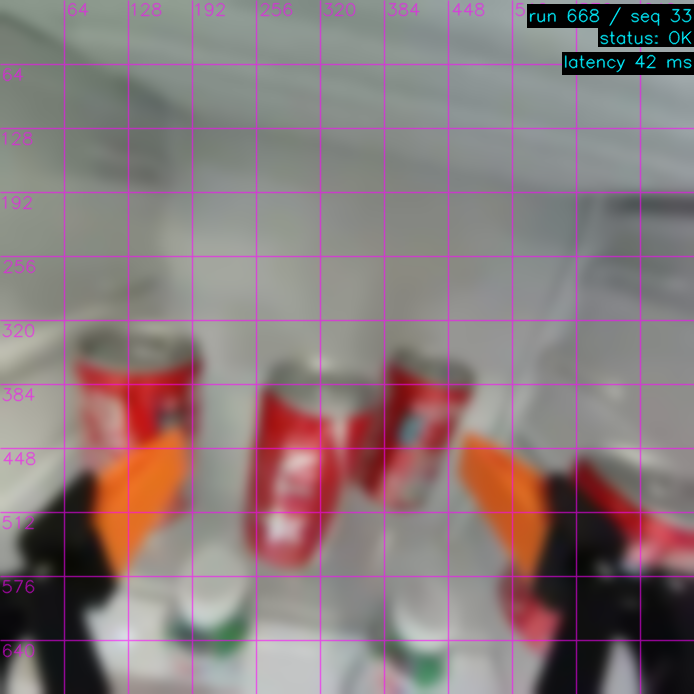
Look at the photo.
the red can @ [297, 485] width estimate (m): 0.052
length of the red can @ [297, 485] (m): 0.113
